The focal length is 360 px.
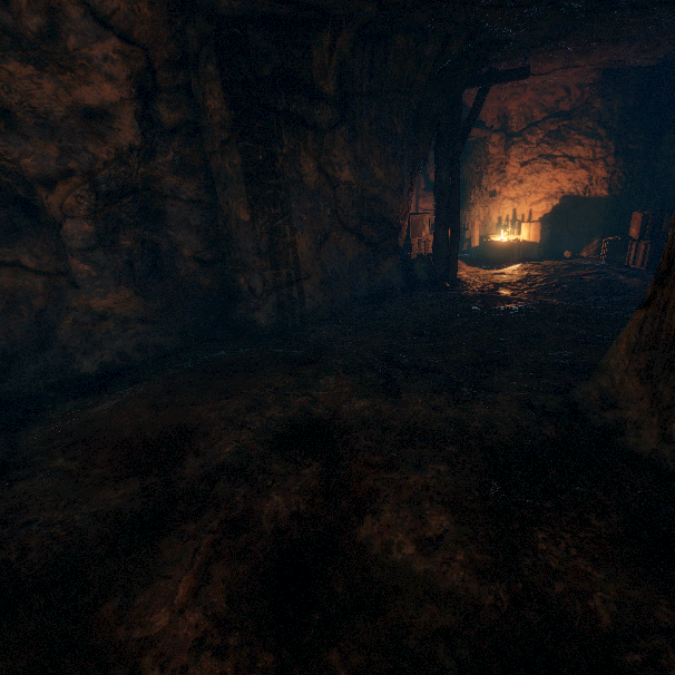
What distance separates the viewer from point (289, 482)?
9.19 ft

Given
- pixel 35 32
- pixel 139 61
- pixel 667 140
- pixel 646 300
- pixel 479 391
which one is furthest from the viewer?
pixel 667 140

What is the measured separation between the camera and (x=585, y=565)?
6.41ft

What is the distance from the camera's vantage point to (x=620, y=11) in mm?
5537

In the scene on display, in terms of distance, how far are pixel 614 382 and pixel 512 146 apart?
10.3 meters

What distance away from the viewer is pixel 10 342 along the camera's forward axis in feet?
17.6

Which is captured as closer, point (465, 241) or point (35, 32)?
point (35, 32)

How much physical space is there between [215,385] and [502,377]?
3.32 meters

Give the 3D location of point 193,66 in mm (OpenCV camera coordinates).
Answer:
(-2042, -3857, 5065)

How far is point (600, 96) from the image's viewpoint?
8.69 meters

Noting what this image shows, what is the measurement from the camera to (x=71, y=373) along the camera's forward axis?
5129mm

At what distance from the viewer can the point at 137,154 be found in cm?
534

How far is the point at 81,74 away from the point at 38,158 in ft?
4.08

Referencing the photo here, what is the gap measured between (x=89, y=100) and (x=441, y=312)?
621 centimetres

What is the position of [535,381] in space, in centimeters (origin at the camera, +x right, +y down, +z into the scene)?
(218, 48, 388)

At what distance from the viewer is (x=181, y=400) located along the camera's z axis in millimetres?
3917

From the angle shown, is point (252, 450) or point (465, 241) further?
point (465, 241)

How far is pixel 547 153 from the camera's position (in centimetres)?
1033

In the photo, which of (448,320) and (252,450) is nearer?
(252,450)

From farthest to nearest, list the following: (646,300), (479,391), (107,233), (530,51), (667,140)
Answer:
(667,140) > (530,51) > (107,233) > (479,391) > (646,300)

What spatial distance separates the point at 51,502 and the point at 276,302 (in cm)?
410

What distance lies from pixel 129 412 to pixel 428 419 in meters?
3.06

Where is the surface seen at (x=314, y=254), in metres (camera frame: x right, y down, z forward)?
(-0.40, -1.49, 6.36)
